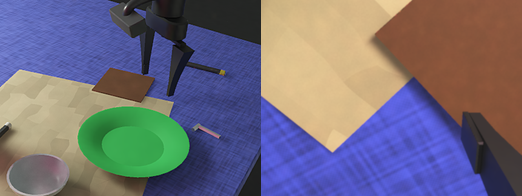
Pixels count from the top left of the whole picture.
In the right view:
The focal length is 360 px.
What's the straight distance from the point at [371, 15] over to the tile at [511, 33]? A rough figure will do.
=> 0.06 m
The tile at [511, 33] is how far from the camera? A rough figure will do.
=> 0.15 m
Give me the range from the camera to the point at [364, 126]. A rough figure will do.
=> 0.17 m
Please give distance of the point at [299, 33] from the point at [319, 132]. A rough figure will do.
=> 0.05 m
